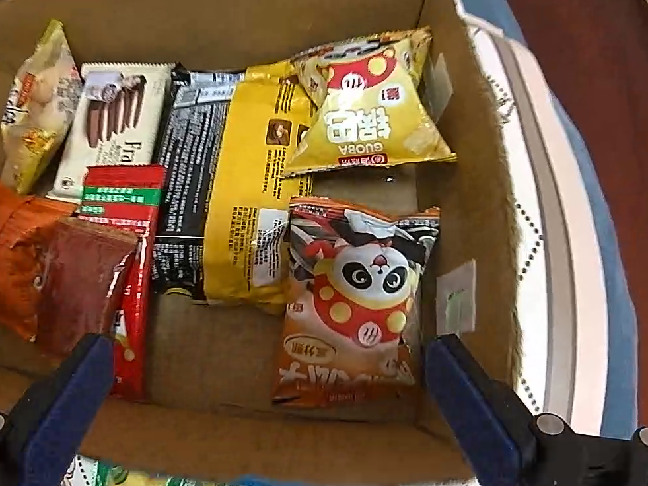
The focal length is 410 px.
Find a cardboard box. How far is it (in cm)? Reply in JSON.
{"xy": [225, 6], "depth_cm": 24.5}
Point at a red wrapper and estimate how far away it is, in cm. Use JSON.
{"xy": [123, 197], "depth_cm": 24.8}
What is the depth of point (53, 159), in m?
0.270
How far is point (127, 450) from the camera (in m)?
0.137
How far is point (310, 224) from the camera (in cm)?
21.5
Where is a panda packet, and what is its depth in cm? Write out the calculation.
Pixel: (357, 263)
Opposite edges: (287, 300), (417, 311)
Size in the image = sqrt((417 - 287)**2 + (311 - 300)**2) = 130 px
True size ~ 6.9 cm
Depth = focal length * true size / size in the image = 410 * 6.9 / 130 = 21.8 cm
